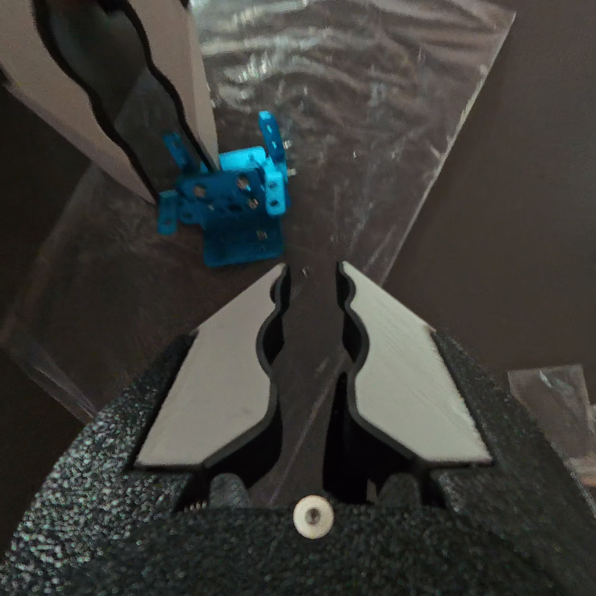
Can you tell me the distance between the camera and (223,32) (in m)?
0.203

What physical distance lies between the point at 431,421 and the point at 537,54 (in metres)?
0.231

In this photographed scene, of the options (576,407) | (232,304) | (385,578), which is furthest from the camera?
(576,407)

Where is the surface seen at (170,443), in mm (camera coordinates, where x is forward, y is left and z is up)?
(68, 24, -28)

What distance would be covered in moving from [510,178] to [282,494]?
0.208 meters

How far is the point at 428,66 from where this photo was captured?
19.1cm

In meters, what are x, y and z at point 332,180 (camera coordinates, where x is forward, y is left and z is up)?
(0.188, -0.021, 0.065)

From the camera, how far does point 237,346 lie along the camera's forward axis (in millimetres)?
91

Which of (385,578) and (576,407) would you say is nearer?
(385,578)

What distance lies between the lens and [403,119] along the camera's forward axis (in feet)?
0.619

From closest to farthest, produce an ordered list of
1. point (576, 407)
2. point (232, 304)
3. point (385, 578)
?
point (385, 578) → point (232, 304) → point (576, 407)

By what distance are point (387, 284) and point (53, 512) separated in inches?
6.16

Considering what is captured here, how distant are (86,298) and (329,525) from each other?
187mm

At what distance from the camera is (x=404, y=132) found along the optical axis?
0.188 metres

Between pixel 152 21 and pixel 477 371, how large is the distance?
171mm

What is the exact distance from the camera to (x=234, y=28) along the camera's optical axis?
203 millimetres

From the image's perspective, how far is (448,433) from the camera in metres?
0.066

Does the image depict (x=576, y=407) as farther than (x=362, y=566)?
Yes

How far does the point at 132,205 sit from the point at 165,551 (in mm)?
185

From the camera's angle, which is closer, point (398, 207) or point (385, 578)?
point (385, 578)

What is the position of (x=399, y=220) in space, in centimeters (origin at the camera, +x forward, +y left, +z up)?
(18.3, -5.7, 4.2)

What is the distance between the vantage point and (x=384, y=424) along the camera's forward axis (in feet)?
0.224

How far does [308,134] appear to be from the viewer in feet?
0.630
